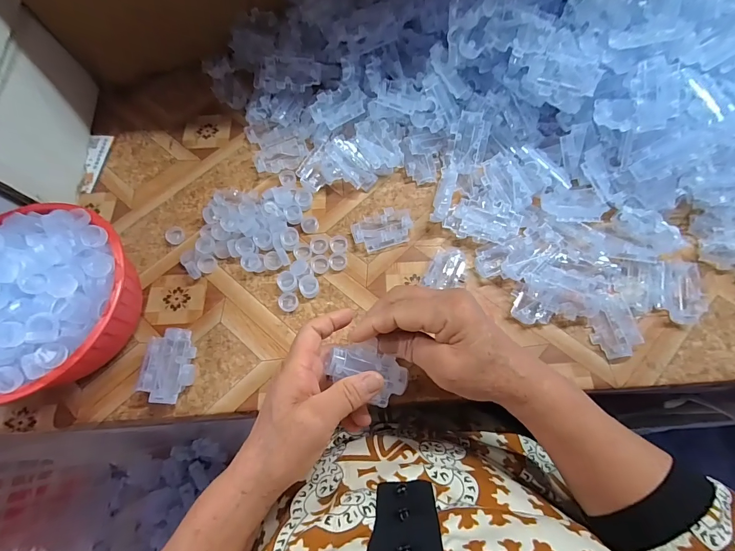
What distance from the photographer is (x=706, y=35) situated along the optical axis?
365mm

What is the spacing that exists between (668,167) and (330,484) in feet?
1.50

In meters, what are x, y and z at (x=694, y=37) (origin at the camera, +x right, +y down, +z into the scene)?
(0.340, -0.247, 0.363)

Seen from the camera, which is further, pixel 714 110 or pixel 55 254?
pixel 714 110

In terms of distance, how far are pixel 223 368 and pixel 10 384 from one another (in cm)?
15.9

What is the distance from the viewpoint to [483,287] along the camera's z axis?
38.3 centimetres

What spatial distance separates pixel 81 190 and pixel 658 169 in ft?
2.20

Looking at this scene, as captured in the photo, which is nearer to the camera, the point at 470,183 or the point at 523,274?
the point at 523,274

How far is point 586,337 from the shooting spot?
358 millimetres

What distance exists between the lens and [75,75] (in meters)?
0.45

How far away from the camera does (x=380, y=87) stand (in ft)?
1.37

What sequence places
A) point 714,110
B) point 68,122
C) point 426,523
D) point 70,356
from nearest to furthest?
point 426,523
point 70,356
point 714,110
point 68,122

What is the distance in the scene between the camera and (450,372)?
247 millimetres

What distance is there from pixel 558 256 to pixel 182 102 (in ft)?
1.71

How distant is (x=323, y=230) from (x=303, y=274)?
2.54 inches

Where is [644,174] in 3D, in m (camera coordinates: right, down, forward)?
(0.301, -0.109, 0.380)

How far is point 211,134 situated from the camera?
47.2cm

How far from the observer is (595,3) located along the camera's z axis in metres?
0.35

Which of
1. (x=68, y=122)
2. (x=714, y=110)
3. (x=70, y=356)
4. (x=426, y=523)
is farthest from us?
(x=68, y=122)

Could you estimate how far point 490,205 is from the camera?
397mm

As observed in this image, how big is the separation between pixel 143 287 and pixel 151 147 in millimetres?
203

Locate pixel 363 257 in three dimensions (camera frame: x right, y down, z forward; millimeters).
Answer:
(-5, -20, 398)

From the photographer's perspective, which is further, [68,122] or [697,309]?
[68,122]
